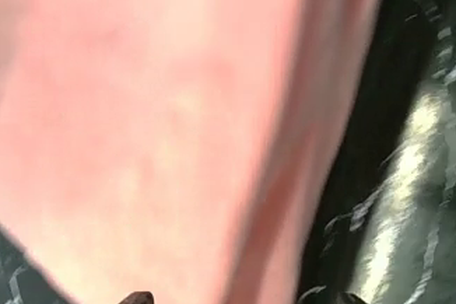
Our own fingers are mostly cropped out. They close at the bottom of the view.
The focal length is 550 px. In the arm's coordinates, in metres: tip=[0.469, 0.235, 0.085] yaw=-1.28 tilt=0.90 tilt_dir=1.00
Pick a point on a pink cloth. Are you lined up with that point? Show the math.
Pink cloth: at (161, 42)
Going straight down, the gripper lands at: (370, 246)
Gap right in the picture ≈ -0.063 m
Gap up in the picture ≈ 0.073 m
Picture right, in the arm's axes = (cos(yaw), sin(yaw)) = (cos(-1.28), sin(-1.28)) = (0.287, -0.958)
Picture up, in the arm's axes = (-sin(yaw), cos(yaw)) = (0.958, 0.287)
Move = gap right · picture right + gap up · picture up = -0.063 · (0.287, -0.958) + 0.073 · (0.958, 0.287) = (0.052, 0.081) m
Target = tip + move = (0.469, 0.235) + (0.052, 0.081) = (0.521, 0.316) m
Length of the move = √(0.052² + 0.081²) = 0.096 m
Lined up (within 0.02 m)? 0.096 ≥ 0.02, so no
